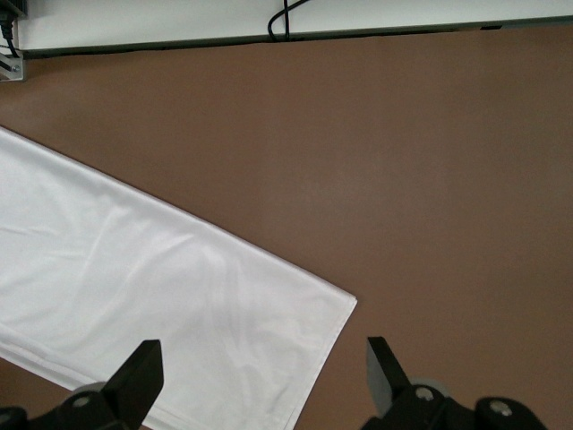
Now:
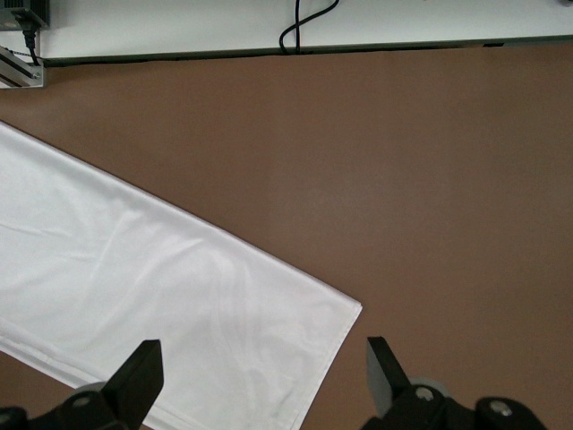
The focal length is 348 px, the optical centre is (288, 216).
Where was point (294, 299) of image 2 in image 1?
[287, 294]
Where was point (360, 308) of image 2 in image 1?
[355, 302]
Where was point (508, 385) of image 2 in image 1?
[506, 376]
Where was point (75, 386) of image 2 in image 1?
[69, 386]
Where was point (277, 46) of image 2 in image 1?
[266, 33]
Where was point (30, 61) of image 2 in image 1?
[9, 53]
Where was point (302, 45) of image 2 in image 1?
[292, 31]
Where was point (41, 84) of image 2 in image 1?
[21, 77]
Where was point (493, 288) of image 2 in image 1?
[490, 279]
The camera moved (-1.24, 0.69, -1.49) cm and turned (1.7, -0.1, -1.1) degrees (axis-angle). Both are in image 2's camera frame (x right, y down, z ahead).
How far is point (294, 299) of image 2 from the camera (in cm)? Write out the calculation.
Match in image 1: (287, 294)
Lens distortion: small
Corrected for the turn = (287, 294) rotated by (-1.7, 0.1, 1.1) degrees = (286, 305)
Parallax in x = 286 − 294 = -8 px, too small to triangulate
Estimated depth ≈ 61.4 cm
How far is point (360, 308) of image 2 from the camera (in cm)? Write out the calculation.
Match in image 1: (355, 302)
Lens distortion: small
Corrected for the turn = (355, 302) rotated by (-1.7, 0.1, 1.1) degrees = (354, 314)
Parallax in x = 354 − 360 = -6 px, too small to triangulate
Estimated depth ≈ 61.0 cm
